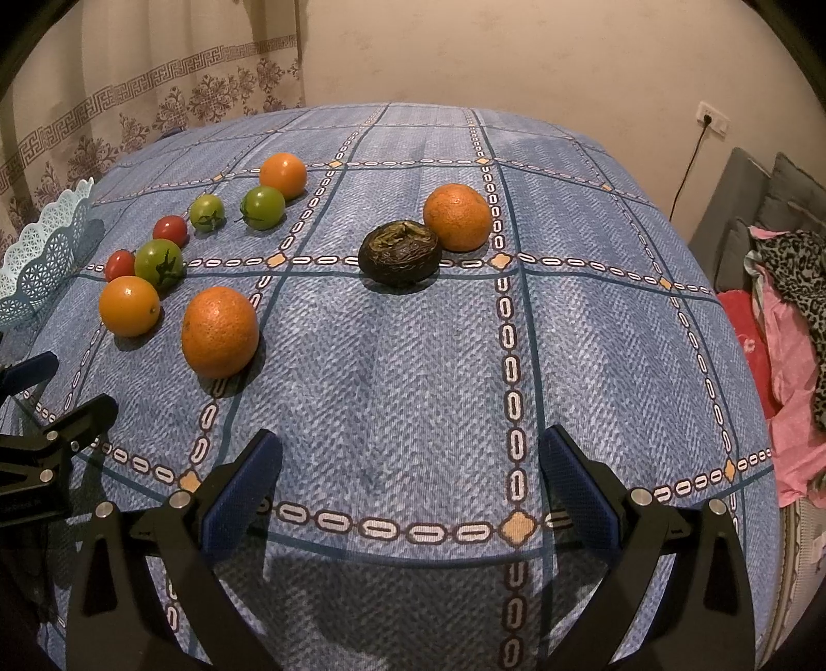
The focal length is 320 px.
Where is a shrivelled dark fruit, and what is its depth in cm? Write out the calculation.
Pixel: (400, 252)
Opposite edges: (359, 263), (439, 243)
Size in pixels = √((439 − 359)² + (263 − 243)²) = 82 px
True size ≈ 4.0 cm
Depth = focal length × true size ÷ size in pixels = 320 × 4.0 ÷ 82 = 15.6 cm
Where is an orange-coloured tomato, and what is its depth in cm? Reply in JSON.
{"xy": [282, 171], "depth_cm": 18.9}
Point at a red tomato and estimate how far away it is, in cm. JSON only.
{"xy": [170, 227], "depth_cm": 16.7}
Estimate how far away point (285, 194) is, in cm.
19.9
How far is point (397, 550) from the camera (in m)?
0.088
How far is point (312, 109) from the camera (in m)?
0.397
